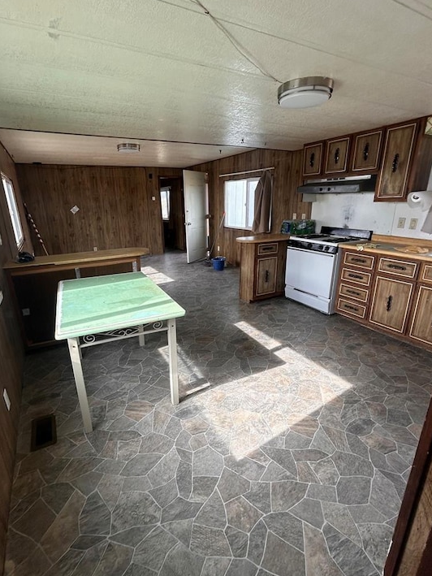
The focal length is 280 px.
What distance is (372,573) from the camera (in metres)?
1.25

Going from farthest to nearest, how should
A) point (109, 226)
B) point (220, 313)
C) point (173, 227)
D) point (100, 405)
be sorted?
point (173, 227) > point (109, 226) > point (220, 313) > point (100, 405)

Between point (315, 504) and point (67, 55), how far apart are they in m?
2.82

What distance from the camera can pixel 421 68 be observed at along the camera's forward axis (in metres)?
1.85

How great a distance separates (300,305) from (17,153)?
5513 millimetres

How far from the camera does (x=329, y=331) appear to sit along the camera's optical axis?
3458 millimetres

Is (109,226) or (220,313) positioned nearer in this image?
(220,313)

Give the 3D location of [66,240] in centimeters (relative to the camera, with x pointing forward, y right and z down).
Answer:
(677, -369, -117)

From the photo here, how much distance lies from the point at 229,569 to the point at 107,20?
2.52 meters

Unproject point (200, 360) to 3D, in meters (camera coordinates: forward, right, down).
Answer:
(2.85, -0.17, 0.74)

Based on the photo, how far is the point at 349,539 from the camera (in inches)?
54.1

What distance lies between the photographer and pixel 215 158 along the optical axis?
19.9 ft

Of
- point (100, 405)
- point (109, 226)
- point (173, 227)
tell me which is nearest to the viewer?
point (100, 405)

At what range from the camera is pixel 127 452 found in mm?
1795

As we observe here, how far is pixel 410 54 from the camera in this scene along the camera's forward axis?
1659 millimetres

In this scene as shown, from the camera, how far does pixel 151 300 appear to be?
2.20 metres

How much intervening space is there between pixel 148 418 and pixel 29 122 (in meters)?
3.08

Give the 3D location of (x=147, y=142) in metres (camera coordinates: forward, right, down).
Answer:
(4.13, -1.02, -2.13)

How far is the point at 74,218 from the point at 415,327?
7.00 m

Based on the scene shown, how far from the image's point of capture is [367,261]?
3433mm

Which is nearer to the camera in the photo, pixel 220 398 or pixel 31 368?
pixel 220 398

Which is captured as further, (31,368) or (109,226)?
(109,226)

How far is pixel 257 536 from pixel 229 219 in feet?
18.7
